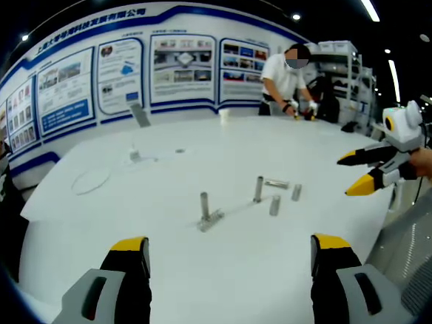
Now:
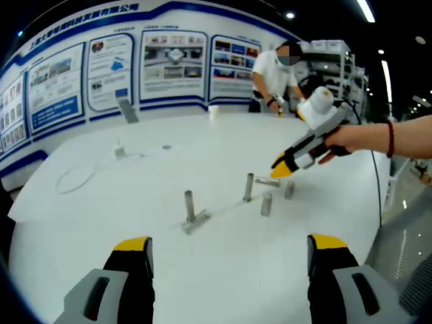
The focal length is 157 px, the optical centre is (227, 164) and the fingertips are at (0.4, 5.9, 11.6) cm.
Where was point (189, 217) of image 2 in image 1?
[204, 216]
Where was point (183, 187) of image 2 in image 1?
[197, 189]
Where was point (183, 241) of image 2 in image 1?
[198, 239]
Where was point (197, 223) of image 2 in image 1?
[211, 222]
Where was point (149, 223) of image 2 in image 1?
[164, 222]
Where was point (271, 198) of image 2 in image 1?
[279, 199]
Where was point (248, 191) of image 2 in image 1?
[258, 193]
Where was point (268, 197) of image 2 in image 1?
[276, 198]
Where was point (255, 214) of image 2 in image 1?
[265, 214]
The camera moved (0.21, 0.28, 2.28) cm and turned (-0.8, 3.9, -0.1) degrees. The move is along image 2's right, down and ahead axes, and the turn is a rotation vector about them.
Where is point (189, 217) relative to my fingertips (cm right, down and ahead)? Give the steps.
Match in image 1: (204, 216)
Lens distortion: small
Without the rotation = (204, 216) rotated by (0.8, -3.9, 0.1) degrees = (193, 214)
Parallax in x = 193 - 189 = 4 px, too small to triangulate
Estimated depth ≈ 23.2 cm
Right of the camera ≈ -5.9 cm
Down from the camera ≈ 8.3 cm
Offset = (right, down, depth) - fingertips = (-5.9, 8.3, 23.2) - (0.4, 5.9, 11.6) = (-6.3, 2.4, 11.6) cm
Between the fingers? no
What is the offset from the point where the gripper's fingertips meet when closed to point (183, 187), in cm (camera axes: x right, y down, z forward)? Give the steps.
Match in image 1: (197, 189)
Lens distortion: small
Without the rotation = (197, 189) rotated by (0.8, -3.9, 0.1) degrees = (186, 187)
Parallax in x = 186 - 183 = 3 px, too small to triangulate
Estimated depth ≈ 32.7 cm
Right of the camera ≈ -9.6 cm
Down from the camera ≈ 5.0 cm
Offset = (right, down, depth) - fingertips = (-9.6, 5.0, 32.7) - (0.4, 5.9, 11.6) = (-10.0, -0.9, 21.1) cm
Between the fingers? no
